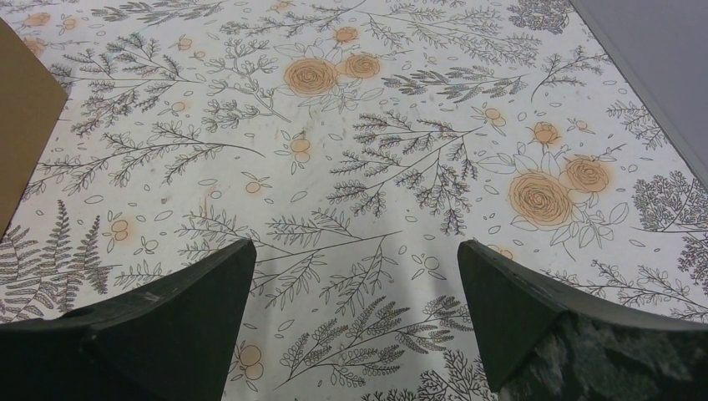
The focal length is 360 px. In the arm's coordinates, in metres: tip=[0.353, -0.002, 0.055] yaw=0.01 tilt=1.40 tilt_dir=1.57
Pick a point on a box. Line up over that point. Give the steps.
Box: pixel (32, 95)
Going straight down, the gripper lands at: (353, 287)
Gap right in the picture ≈ -0.201 m
Gap up in the picture ≈ 0.113 m
Picture right, in the arm's axes = (cos(yaw), sin(yaw)) = (cos(0.01), sin(0.01)) = (1.000, 0.010)
Picture up, in the arm's axes = (-sin(yaw), cos(yaw)) = (-0.010, 1.000)
Move = gap right × picture right + gap up × picture up = -0.201 × (1.000, 0.010) + 0.113 × (-0.010, 1.000) = (-0.202, 0.111) m
Goal = tip + move = (0.353, -0.002) + (-0.202, 0.111) = (0.151, 0.109) m
Length of the move = √((-0.202)² + 0.111²) = 0.230 m
Already lined up (within 0.02 m)? 0.230 ≥ 0.02, so no
